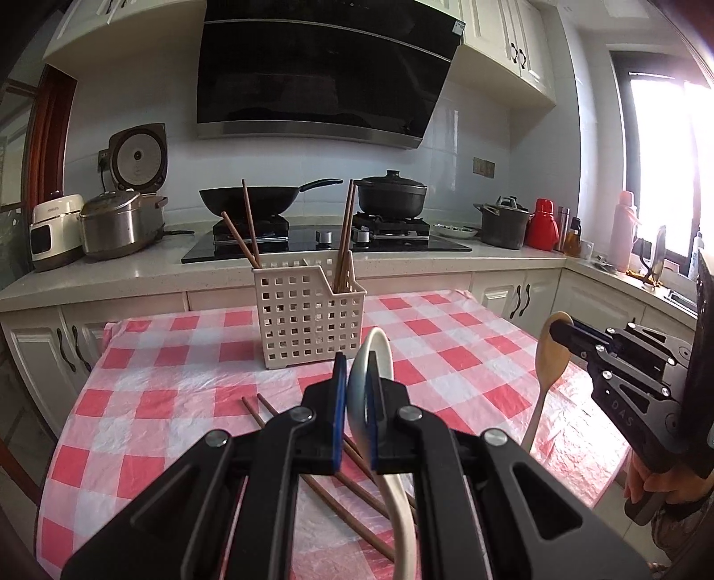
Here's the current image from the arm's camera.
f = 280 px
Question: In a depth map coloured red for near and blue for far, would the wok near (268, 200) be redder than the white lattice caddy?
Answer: no

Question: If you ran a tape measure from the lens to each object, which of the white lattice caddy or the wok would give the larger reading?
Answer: the wok

